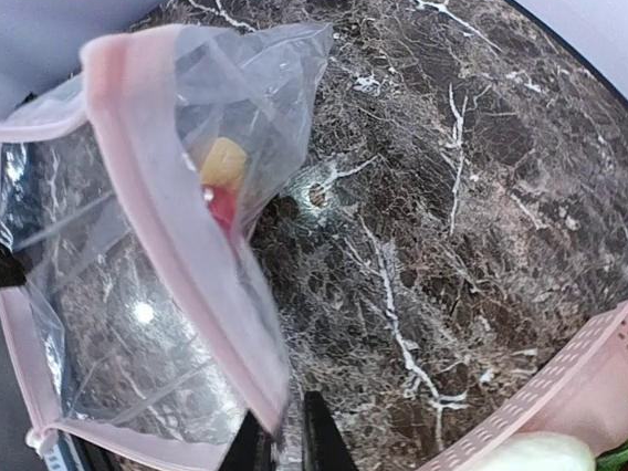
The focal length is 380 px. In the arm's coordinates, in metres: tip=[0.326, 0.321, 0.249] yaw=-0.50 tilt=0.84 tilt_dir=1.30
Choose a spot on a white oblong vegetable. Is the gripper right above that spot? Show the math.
White oblong vegetable: at (534, 454)
Where the gripper would land: (357, 368)
Gap right in the picture ≈ 0.138 m
Gap up in the picture ≈ -0.078 m
Picture right, in the arm's axes = (cos(yaw), sin(yaw)) = (cos(-0.50), sin(-0.50)) = (0.878, -0.479)
Picture up, in the arm's axes = (-sin(yaw), cos(yaw)) = (0.479, 0.878)
Move = gap right × picture right + gap up × picture up = 0.138 × (0.878, -0.479) + (-0.078) × (0.479, 0.878) = (0.084, -0.135) m
Goal = tip + move = (0.326, 0.321) + (0.084, -0.135) = (0.410, 0.186) m
Distance to move = √(0.084² + (-0.135)²) = 0.159 m
Lined up (within 0.02 m)? 0.159 ≥ 0.02, so no
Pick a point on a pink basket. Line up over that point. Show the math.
Pink basket: at (590, 394)
Where the gripper would land: (357, 368)
Gap right in the picture ≈ 0.216 m
Gap up in the picture ≈ -0.049 m
Picture right, in the arm's axes = (cos(yaw), sin(yaw)) = (cos(-0.50), sin(-0.50)) = (0.878, -0.479)
Picture up, in the arm's axes = (-sin(yaw), cos(yaw)) = (0.479, 0.878)
Move = gap right × picture right + gap up × picture up = 0.216 × (0.878, -0.479) + (-0.049) × (0.479, 0.878) = (0.166, -0.146) m
Goal = tip + move = (0.326, 0.321) + (0.166, -0.146) = (0.492, 0.175) m
Distance to move = √(0.166² + (-0.146)²) = 0.221 m
Lined up before moving (within 0.02 m)? 0.221 ≥ 0.02, so no
